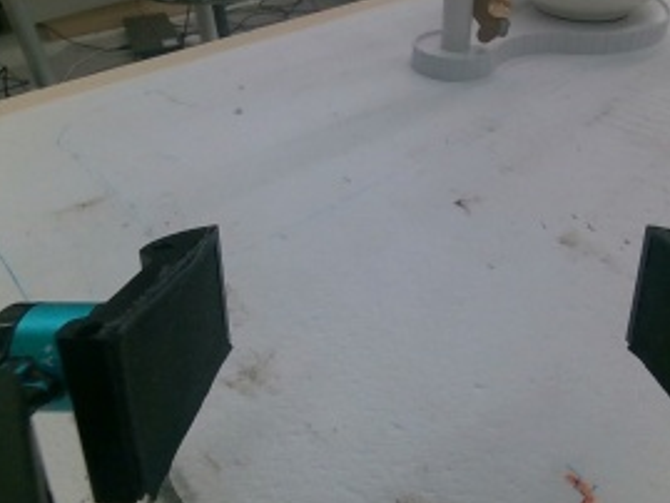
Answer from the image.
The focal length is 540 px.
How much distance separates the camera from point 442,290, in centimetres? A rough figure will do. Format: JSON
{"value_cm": 21}
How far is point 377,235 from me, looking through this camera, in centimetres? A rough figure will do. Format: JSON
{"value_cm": 24}
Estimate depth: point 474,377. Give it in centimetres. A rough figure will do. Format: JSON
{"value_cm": 18}
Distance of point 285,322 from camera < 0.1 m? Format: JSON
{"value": false}
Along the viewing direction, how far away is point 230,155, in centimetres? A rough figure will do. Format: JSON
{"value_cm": 30}
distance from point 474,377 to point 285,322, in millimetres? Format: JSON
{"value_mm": 71}
